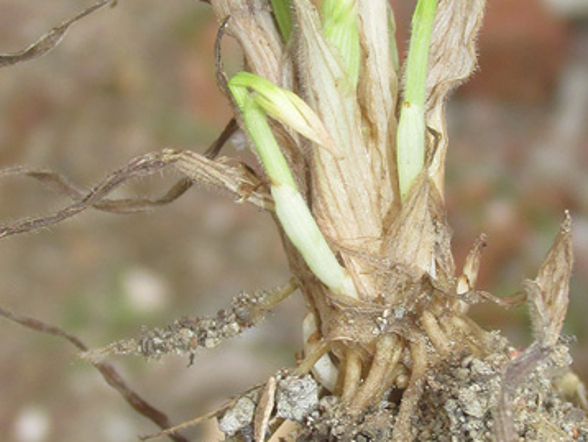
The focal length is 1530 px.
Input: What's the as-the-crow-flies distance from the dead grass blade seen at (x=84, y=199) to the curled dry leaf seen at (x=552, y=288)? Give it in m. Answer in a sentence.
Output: The real-world distance between the dead grass blade seen at (x=84, y=199) and the curled dry leaf seen at (x=552, y=288) is approximately 0.04 metres.
